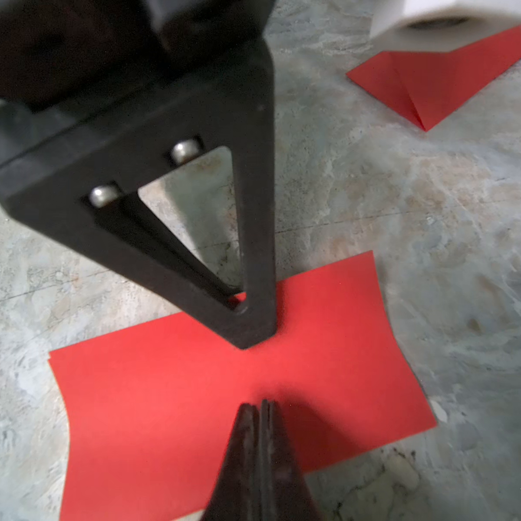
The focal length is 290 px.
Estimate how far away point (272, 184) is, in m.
0.075
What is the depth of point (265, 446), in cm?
7.9
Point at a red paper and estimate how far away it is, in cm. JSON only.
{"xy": [156, 384], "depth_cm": 10.0}
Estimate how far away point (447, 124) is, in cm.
14.9
